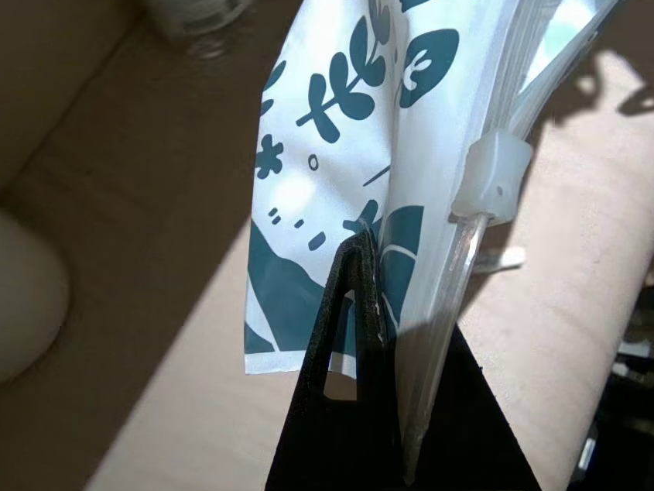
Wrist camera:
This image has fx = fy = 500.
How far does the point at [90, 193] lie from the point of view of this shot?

30.8 cm.

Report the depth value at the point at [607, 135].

28.4 cm.

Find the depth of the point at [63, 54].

30.8 cm.

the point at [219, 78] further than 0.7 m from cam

Nope.

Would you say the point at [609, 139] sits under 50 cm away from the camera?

Yep.

